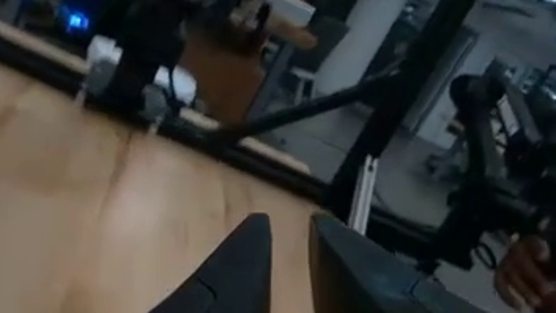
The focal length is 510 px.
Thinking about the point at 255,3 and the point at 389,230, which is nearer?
the point at 255,3

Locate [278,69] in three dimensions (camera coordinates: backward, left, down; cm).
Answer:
(-257.8, 0.3, -43.7)

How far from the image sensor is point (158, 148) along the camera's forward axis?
2.269 ft

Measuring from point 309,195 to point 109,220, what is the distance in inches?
16.23

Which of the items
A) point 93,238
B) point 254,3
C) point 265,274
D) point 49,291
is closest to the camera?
point 265,274

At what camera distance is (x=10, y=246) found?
0.372 metres

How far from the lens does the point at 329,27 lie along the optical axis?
344.8cm

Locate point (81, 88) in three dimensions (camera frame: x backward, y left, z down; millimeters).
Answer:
(-698, 276, -95)

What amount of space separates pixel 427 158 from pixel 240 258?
5.201 m

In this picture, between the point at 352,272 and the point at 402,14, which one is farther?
the point at 402,14

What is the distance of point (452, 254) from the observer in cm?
90.9

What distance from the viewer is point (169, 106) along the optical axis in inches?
30.98

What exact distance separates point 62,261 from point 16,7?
275.9 centimetres

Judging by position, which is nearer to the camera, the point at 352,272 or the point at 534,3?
the point at 352,272

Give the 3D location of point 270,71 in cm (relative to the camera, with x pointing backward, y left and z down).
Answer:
(-257.4, 4.3, -42.9)

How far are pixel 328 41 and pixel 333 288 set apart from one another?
11.616ft

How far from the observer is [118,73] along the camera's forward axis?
703mm

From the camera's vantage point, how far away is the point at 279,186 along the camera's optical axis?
81.5cm

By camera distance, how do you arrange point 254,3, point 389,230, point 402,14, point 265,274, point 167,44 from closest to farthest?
1. point 265,274
2. point 254,3
3. point 167,44
4. point 389,230
5. point 402,14

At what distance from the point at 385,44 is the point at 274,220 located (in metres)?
4.589

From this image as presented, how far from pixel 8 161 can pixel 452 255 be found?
0.731m

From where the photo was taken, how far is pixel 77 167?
1.744 feet

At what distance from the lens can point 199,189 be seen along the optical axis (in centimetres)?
64.9
